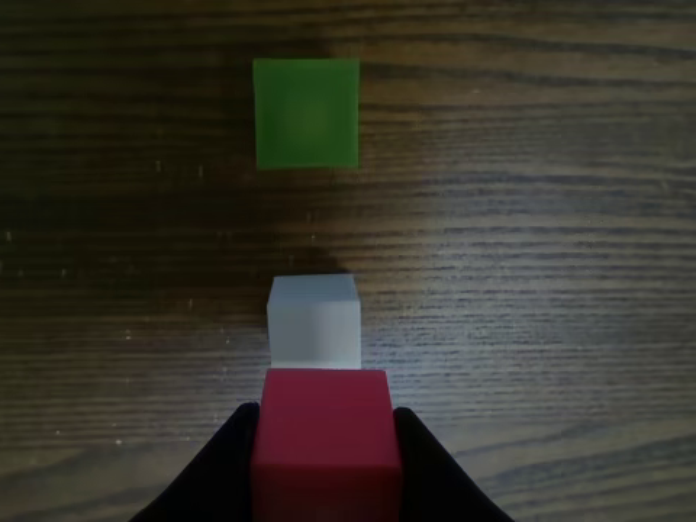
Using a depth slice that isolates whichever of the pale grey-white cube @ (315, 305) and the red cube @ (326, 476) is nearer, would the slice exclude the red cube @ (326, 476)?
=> no
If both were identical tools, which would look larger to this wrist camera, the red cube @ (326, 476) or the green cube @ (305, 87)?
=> the red cube
